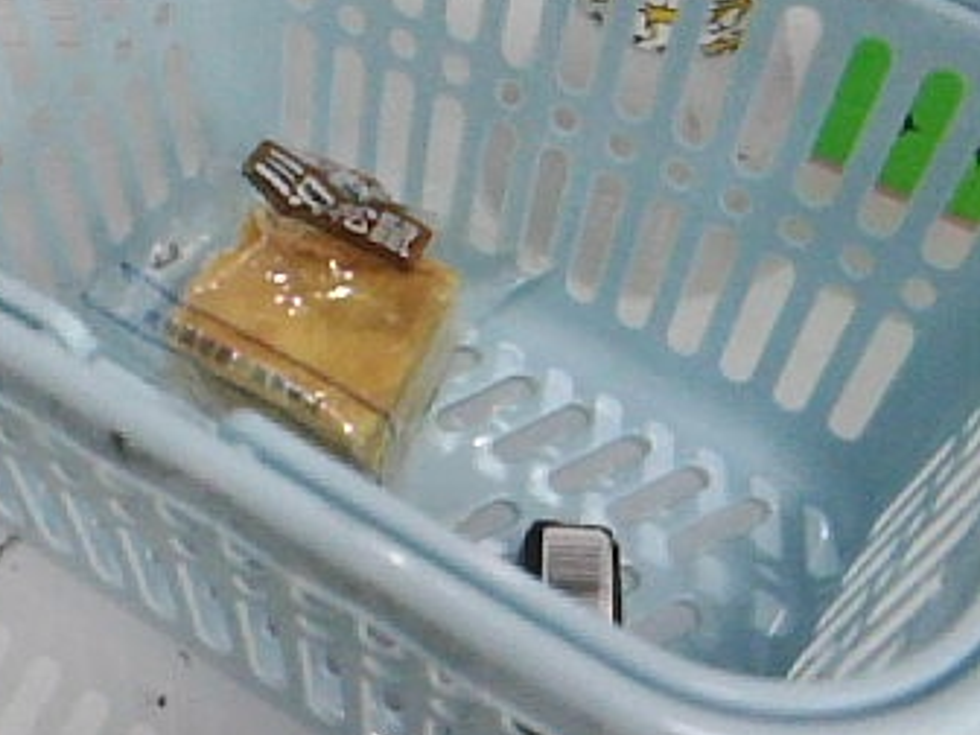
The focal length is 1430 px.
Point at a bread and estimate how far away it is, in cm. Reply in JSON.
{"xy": [307, 316], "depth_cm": 43.5}
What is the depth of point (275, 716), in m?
0.43
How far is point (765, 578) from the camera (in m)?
0.45
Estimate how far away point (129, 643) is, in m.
0.44
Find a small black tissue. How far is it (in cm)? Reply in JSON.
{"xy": [576, 564], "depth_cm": 38.3}
